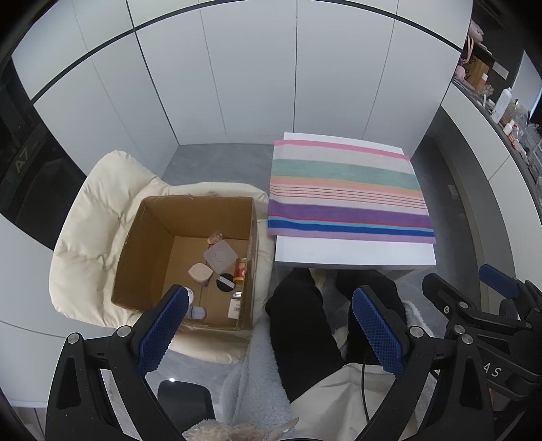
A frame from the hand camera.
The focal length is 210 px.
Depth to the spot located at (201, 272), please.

Approximately 55.0 cm

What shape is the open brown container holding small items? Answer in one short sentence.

It is rectangular.

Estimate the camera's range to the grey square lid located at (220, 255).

Approximately 57.2 cm

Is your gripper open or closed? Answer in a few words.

It is open.

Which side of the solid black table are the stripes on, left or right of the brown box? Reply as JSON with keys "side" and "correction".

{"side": "right", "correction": "The table is not solid black; it is white, with colourful stripes across it."}

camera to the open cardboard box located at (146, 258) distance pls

Approximately 48.7 cm

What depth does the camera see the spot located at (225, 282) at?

Approximately 54.8 cm

